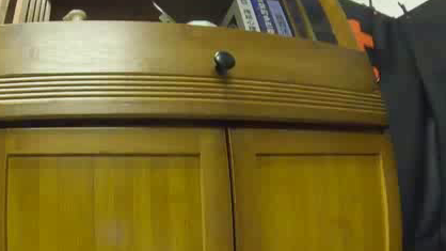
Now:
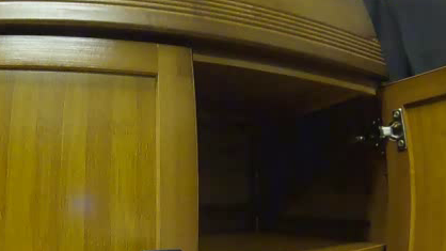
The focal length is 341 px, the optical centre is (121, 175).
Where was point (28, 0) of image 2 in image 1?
[95, 96]
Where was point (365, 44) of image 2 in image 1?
[368, 98]
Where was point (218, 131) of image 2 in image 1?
hidden
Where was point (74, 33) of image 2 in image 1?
[134, 123]
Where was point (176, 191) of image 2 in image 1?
[217, 242]
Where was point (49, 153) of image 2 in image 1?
[125, 220]
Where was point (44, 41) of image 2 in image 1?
[113, 132]
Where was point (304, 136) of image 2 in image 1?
hidden
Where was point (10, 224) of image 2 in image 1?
out of view
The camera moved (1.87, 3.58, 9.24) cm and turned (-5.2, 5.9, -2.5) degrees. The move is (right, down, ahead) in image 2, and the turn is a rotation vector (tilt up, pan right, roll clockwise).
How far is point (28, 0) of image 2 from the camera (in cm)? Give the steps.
Match in image 1: (95, 96)
Lens distortion: too large to triangulate
Depth ≈ 23.6 cm
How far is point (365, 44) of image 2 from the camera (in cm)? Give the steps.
Match in image 1: (368, 98)
Lens distortion: too large to triangulate
Depth ≈ 30.5 cm
